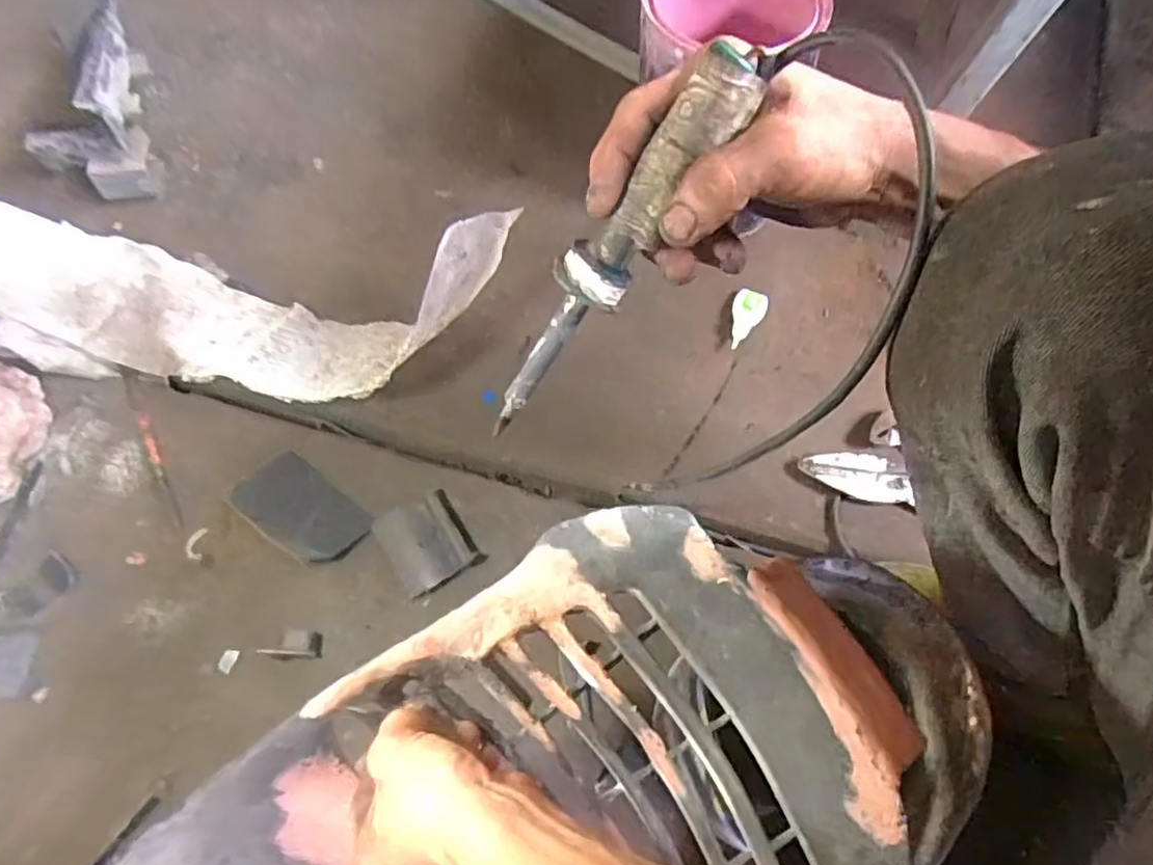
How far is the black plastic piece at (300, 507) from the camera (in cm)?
60.8
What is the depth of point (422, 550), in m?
0.588
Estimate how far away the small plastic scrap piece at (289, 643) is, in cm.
55.9
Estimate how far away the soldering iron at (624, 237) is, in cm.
30.7
